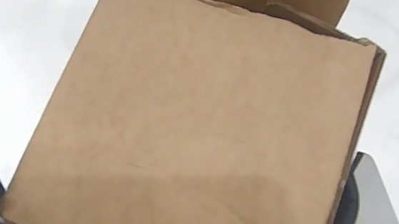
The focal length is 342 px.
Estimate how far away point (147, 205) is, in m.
0.088
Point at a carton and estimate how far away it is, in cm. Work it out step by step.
Pixel: (200, 140)
Edge pixels: (70, 58), (349, 168)
Apparent size = √((349 − 70)² + (168 − 58)²) = 300 px
Physical size ≈ 8.7 cm
Distance from the camera = focal length × physical size ÷ apparent size = 342 × 8.7 ÷ 300 = 9.9 cm
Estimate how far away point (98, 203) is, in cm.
8.7
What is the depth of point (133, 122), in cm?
9.6
